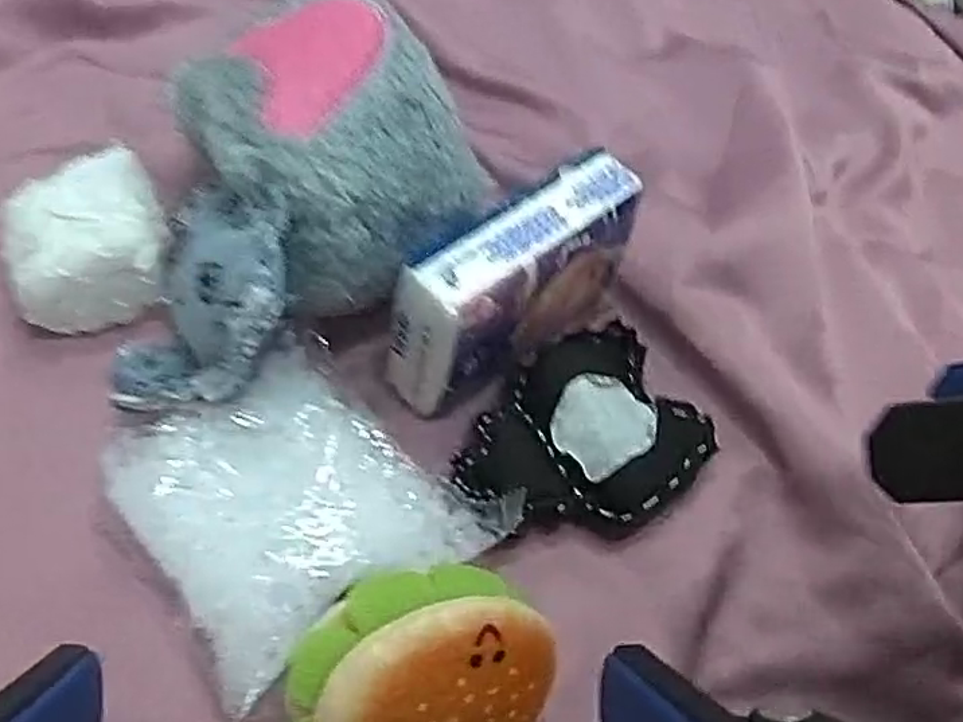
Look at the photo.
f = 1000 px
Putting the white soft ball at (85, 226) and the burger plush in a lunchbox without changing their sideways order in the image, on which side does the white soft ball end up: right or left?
left

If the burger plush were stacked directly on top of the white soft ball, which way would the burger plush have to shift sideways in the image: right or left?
left

